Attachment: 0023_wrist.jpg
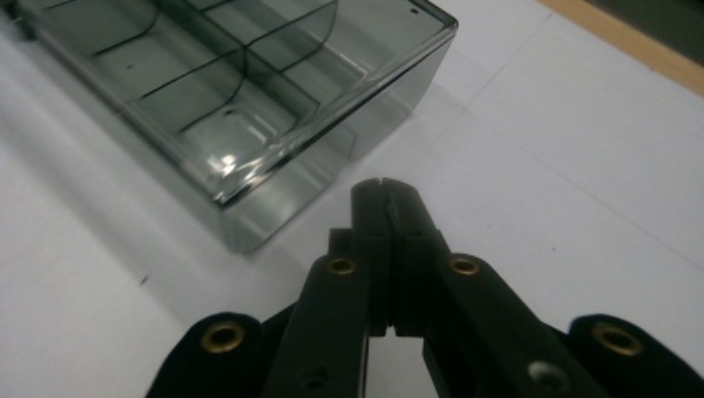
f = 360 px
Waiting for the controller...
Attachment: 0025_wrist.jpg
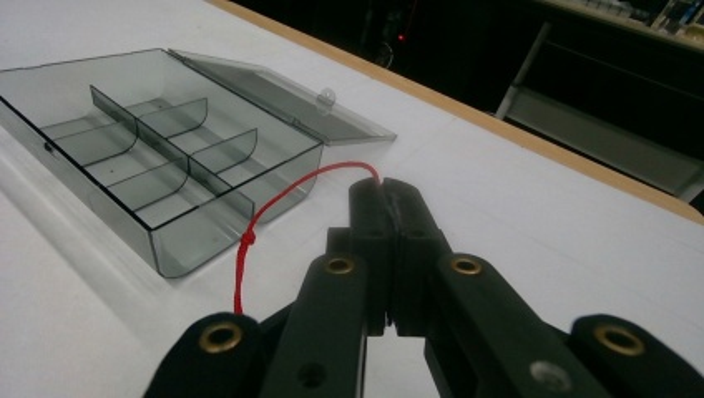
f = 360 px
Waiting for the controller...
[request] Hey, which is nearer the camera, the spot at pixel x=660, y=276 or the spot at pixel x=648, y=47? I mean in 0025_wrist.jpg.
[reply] the spot at pixel x=660, y=276
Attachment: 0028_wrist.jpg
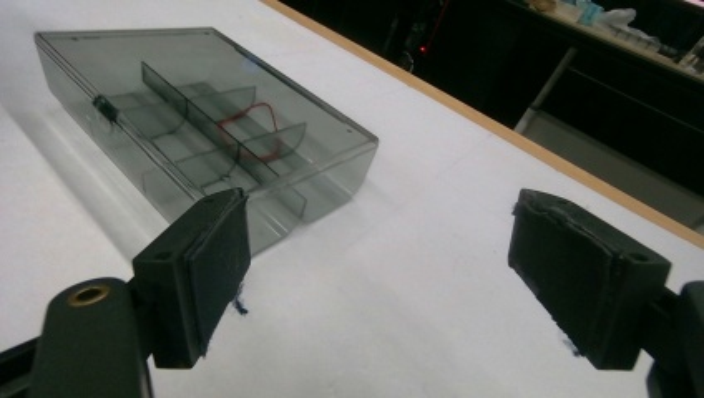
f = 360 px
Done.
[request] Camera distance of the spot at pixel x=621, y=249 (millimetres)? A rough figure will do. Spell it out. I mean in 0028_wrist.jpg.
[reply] sixty-seven millimetres
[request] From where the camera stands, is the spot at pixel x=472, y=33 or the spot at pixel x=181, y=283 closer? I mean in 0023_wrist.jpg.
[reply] the spot at pixel x=181, y=283
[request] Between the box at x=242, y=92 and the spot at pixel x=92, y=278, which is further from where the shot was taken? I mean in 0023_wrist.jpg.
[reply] the box at x=242, y=92
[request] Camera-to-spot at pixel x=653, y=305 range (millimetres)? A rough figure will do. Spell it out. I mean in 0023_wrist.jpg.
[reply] one hundred fifty-six millimetres
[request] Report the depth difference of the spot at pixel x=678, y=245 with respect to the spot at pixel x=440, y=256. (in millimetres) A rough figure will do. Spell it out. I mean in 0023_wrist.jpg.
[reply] one hundred two millimetres
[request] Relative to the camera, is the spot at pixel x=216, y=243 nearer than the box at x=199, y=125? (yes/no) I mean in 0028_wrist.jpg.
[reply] yes
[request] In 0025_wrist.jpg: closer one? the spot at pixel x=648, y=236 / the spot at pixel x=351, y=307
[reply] the spot at pixel x=351, y=307
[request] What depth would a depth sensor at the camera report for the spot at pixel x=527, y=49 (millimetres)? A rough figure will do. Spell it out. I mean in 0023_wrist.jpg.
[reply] two hundred thirty-eight millimetres
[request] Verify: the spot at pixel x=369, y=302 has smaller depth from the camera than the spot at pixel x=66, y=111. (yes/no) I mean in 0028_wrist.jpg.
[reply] yes
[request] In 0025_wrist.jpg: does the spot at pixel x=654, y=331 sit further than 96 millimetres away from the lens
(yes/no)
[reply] yes
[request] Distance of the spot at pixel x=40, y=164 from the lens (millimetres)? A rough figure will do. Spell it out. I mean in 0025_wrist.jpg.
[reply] two hundred thirty-five millimetres
